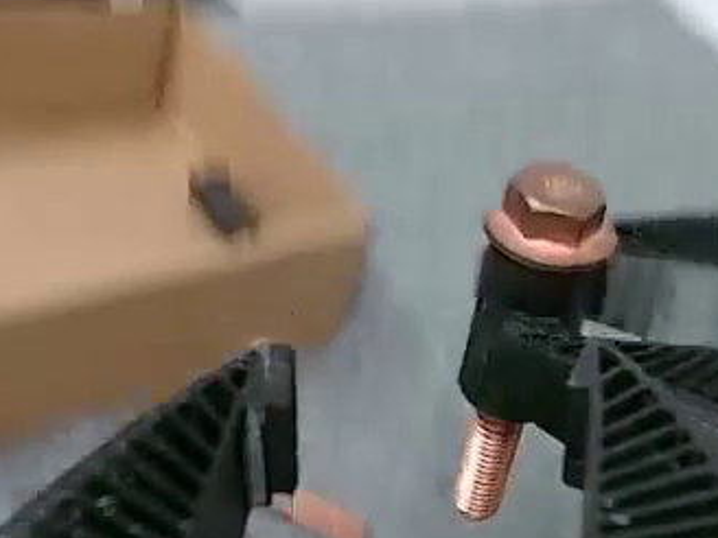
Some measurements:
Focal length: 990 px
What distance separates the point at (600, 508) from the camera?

9.9 centimetres

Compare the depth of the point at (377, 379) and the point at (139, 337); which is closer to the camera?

the point at (139, 337)

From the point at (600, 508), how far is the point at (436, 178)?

51.5 centimetres

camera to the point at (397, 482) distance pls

41.0 centimetres

